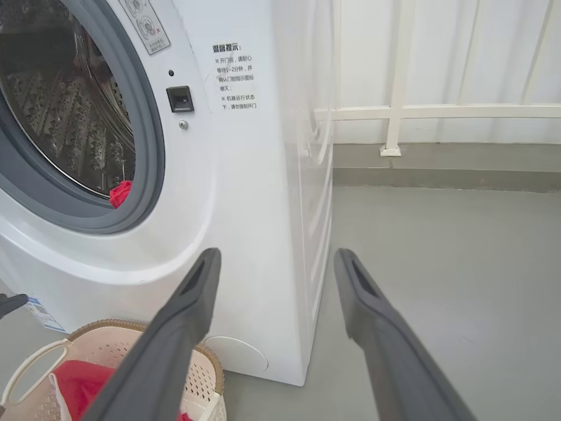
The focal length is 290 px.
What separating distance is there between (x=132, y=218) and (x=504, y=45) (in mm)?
1057

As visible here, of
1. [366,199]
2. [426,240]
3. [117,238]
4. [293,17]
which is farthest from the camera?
[366,199]

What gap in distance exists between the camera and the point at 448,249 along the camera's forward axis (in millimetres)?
674

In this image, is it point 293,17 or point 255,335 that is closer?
point 293,17

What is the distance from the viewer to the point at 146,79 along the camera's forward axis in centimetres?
24.1

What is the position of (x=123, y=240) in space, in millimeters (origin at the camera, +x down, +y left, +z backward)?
(40, 209, -367)

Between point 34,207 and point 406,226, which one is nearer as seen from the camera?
point 34,207

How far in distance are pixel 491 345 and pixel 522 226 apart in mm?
383

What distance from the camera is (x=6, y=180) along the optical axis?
361 millimetres

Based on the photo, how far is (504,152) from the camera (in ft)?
3.008

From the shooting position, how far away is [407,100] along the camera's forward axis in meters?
0.929

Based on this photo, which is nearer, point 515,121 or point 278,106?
point 278,106

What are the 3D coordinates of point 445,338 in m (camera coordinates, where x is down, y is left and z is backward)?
(0.219, -0.280, -0.494)

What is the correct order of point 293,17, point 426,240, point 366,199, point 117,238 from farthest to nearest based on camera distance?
point 366,199
point 426,240
point 117,238
point 293,17

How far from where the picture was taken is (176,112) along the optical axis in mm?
247

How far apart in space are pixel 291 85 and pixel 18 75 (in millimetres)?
470

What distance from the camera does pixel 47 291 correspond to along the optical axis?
0.466m

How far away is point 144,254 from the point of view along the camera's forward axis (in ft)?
1.211

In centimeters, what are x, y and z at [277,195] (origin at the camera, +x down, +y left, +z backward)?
(-1.3, 0.3, -25.1)

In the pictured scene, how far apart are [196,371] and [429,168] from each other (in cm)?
83.3

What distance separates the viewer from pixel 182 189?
296 millimetres

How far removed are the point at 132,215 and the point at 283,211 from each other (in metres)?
0.196

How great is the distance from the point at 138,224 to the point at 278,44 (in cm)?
27.0
